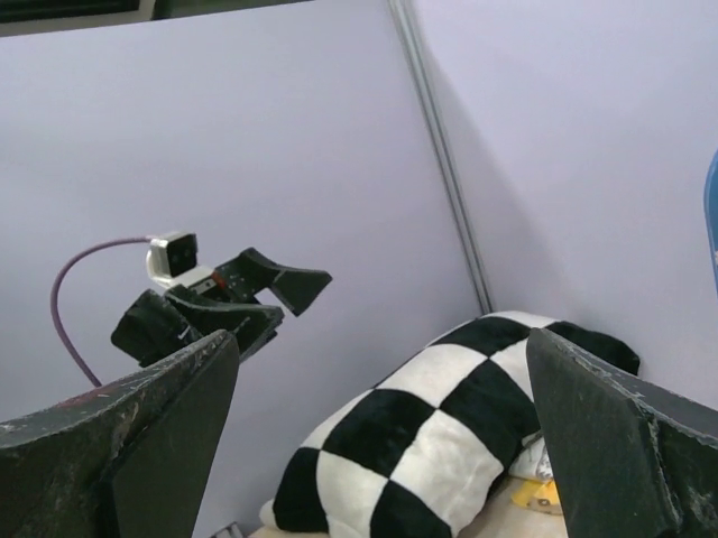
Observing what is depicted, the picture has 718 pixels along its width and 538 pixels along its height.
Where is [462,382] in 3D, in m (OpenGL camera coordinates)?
(0.177, -0.194, -0.813)

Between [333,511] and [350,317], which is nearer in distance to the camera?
[333,511]

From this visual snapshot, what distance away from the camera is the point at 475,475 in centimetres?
71.1

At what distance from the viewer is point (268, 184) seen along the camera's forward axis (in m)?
0.970

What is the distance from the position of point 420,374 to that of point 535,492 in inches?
10.47

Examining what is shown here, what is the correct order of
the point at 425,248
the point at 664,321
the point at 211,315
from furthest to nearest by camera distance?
the point at 425,248 > the point at 664,321 > the point at 211,315

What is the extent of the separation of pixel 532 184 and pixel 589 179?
0.441ft

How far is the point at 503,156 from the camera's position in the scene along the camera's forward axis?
1.012m

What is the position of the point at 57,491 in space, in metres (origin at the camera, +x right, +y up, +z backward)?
(-0.043, -0.032, -0.071)

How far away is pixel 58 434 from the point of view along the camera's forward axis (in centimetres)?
7.5

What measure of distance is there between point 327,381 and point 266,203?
391 millimetres

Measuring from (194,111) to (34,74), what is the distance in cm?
23.9

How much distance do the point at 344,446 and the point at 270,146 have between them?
1.903ft

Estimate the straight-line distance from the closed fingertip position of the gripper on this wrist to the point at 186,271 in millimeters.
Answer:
437

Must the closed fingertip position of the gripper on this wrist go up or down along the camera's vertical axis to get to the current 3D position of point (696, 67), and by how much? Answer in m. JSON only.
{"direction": "up", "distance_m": 0.305}

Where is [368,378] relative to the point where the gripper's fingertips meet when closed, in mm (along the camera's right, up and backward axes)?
(15, -223, -935)

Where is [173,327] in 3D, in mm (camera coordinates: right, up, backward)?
(-204, -65, -551)

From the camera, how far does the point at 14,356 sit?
802mm

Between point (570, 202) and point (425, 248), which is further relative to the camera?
point (425, 248)

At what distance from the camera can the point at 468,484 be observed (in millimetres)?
693

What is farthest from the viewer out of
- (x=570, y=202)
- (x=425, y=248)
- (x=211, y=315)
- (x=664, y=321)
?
(x=425, y=248)

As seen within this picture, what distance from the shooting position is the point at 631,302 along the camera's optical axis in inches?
34.28

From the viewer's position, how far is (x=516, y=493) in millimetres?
773

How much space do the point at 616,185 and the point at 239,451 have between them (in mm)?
856

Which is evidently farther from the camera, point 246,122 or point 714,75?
point 246,122

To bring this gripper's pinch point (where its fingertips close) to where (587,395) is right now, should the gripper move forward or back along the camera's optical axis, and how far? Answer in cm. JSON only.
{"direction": "back", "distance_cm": 4.8}

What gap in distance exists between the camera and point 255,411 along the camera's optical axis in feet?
3.178
